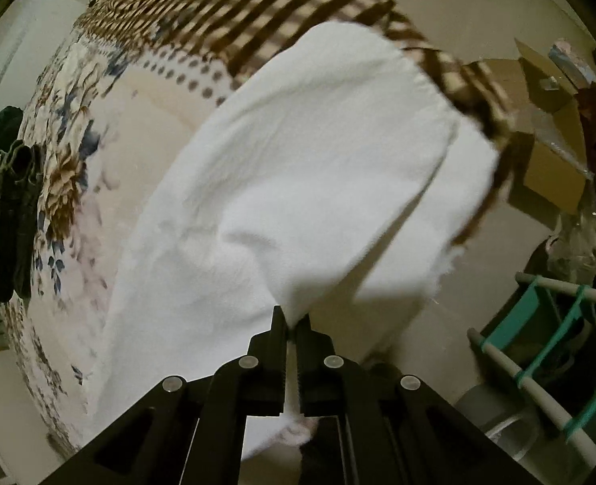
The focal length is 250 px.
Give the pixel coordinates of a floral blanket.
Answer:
[67, 176]

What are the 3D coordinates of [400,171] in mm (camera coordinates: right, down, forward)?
(51, -35, 112)

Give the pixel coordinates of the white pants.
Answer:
[292, 169]

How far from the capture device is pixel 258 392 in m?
0.065

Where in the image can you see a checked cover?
(251, 20)

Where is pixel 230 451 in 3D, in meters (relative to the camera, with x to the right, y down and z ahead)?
(-0.015, 0.047, 0.040)

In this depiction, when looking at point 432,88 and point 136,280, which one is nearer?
point 432,88

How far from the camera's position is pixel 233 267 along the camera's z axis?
13.0 cm

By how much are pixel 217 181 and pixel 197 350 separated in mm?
108

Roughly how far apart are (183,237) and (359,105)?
0.124 metres

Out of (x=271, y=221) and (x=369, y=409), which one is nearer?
(x=369, y=409)

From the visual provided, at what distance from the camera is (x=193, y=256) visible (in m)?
0.136

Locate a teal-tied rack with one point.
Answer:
(552, 337)

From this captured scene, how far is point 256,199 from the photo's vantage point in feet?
0.414

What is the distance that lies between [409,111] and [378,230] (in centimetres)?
6.9

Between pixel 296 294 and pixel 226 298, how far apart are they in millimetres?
45

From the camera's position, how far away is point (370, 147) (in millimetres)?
114

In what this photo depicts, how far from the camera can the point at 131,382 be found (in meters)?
0.162

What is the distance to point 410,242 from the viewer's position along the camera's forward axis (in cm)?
11.7

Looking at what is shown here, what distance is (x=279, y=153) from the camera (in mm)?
124
